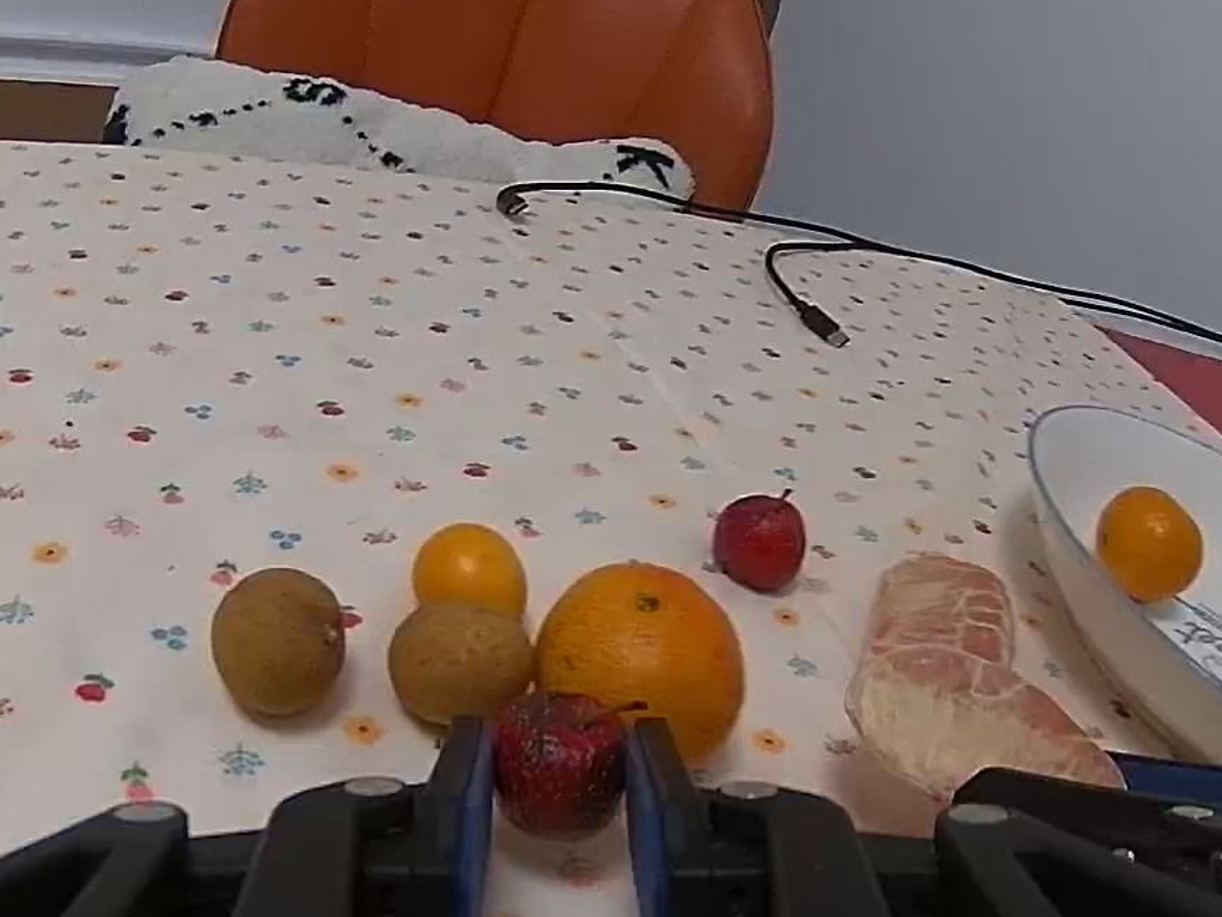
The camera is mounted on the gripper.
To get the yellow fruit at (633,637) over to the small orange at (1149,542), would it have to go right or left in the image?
Right
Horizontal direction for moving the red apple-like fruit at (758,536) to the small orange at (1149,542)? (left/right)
Right
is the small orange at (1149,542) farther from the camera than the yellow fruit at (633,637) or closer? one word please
Farther
